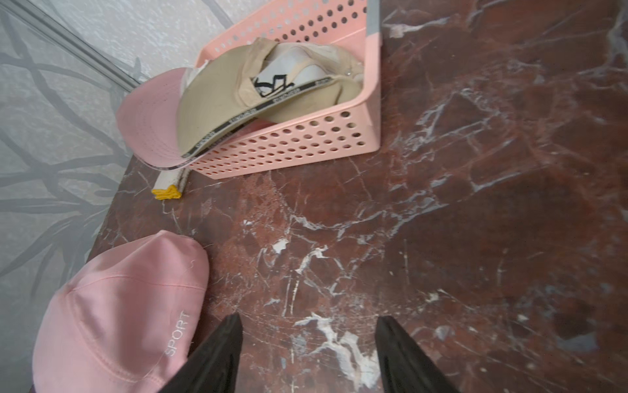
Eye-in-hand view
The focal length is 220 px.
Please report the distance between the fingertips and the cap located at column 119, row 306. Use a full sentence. From the end effector fingertips to the cap located at column 119, row 306 it is 236 mm.
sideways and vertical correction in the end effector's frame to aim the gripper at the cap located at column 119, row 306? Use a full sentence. To center the cap located at column 119, row 306 on the tool axis, the gripper moves 192 mm left and 104 mm down.
